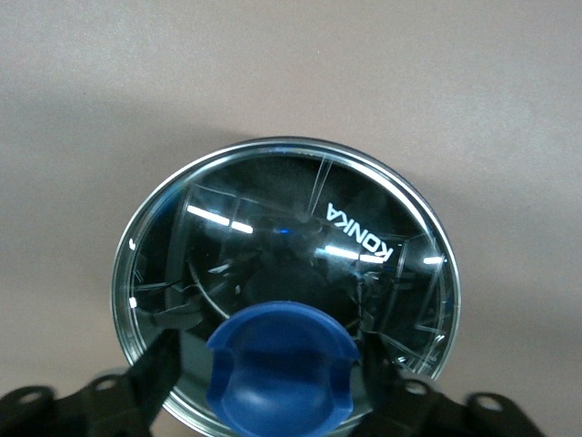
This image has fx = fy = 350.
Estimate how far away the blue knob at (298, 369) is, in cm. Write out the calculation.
Actual span ≈ 5.4 cm
Edges: (212, 369), (352, 369)
Span in pixels = 352 - 212 = 140 px
Distance from the camera = focal length × actual span / span in pixels = 350 × 5.4 / 140 = 13.5 cm
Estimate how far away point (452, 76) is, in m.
0.222
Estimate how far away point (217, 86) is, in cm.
22.7
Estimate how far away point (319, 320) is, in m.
0.131
